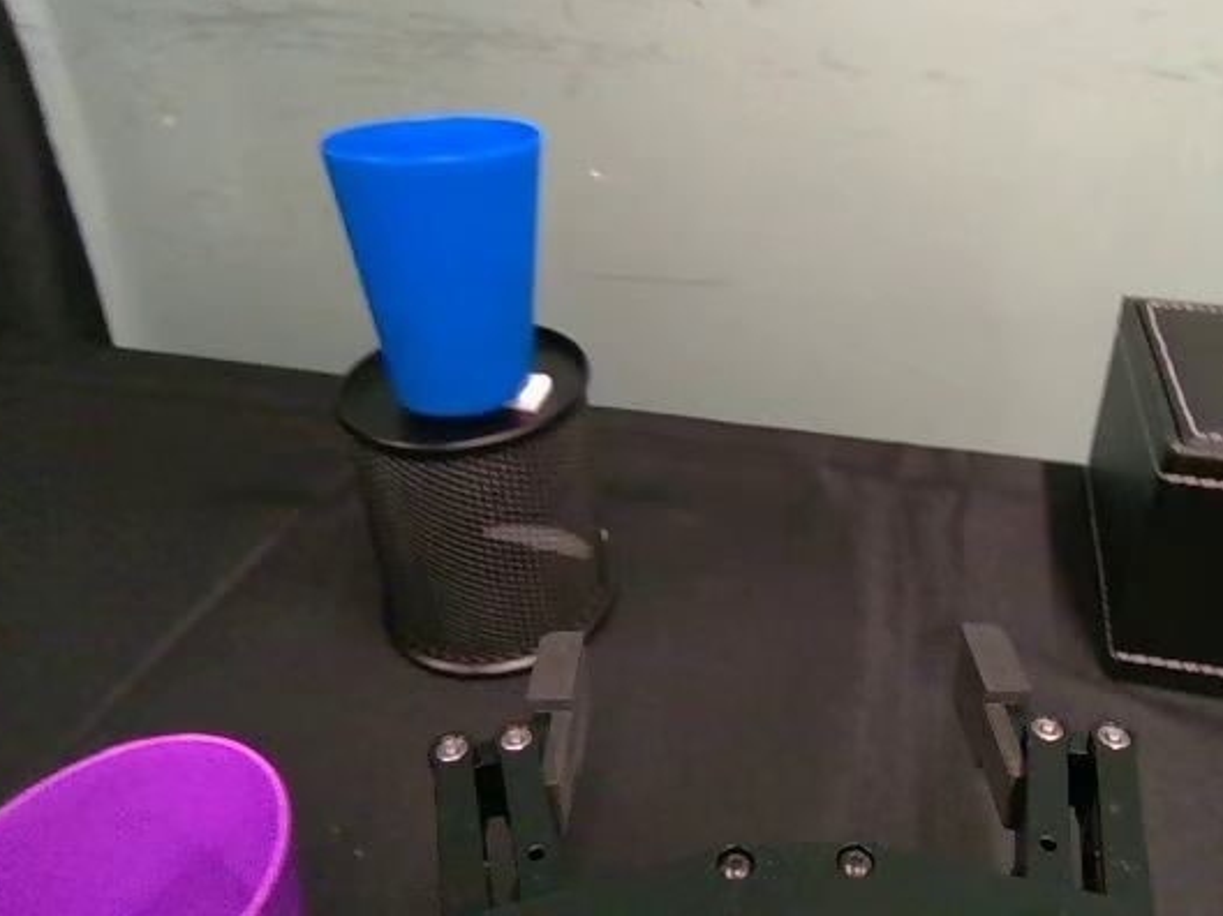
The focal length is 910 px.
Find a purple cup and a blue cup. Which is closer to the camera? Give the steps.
Purple cup: pixel (174, 824), depth: about 19.9 cm
Blue cup: pixel (435, 193), depth: about 23.6 cm
Depths: 19.9 < 23.6
Closer: purple cup
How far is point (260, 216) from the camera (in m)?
0.844
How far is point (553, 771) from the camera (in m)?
0.137
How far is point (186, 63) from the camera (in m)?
0.790
